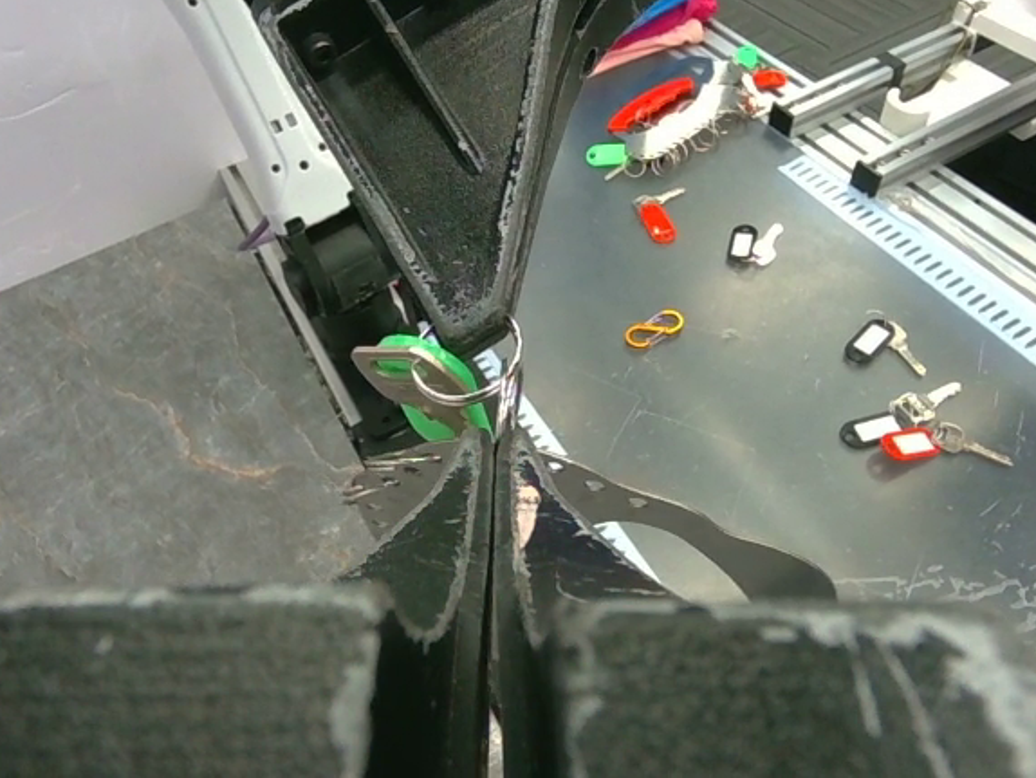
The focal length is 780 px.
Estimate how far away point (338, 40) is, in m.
0.171
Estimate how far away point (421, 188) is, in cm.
16.1
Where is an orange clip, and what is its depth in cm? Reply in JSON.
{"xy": [643, 334], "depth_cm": 63.2}
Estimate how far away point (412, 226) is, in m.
0.159
